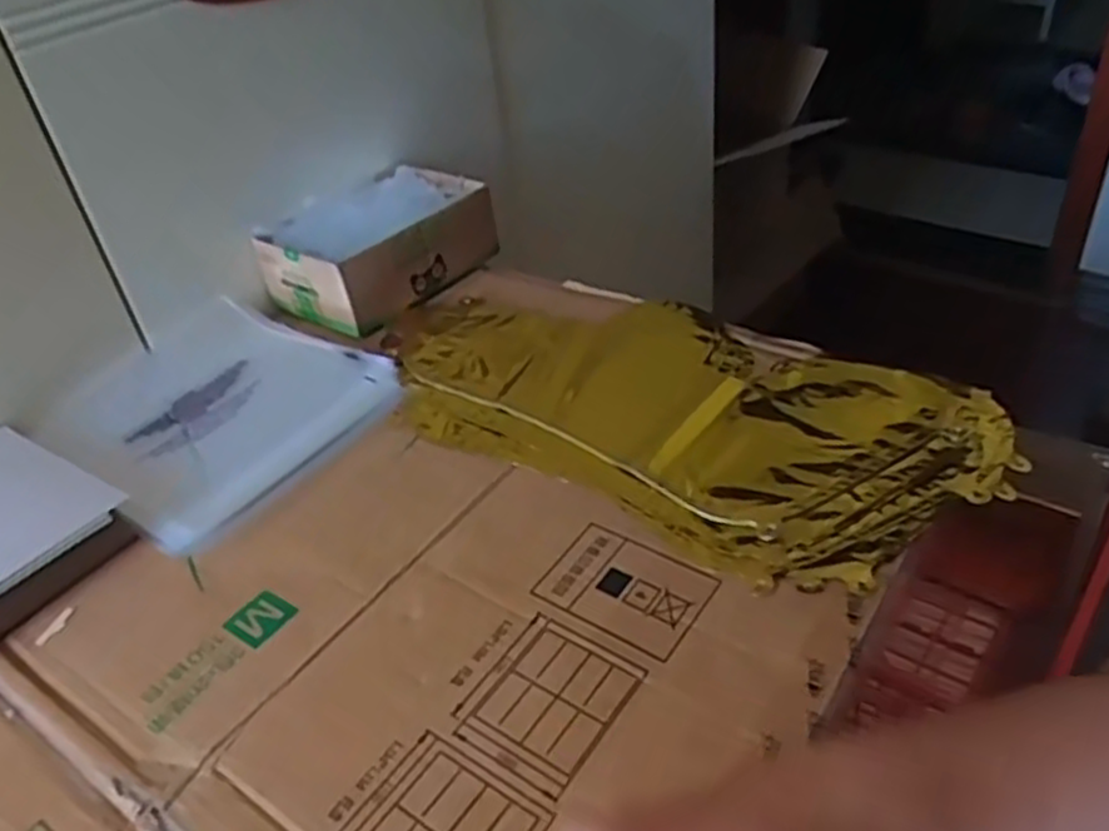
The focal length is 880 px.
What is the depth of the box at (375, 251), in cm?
80.2
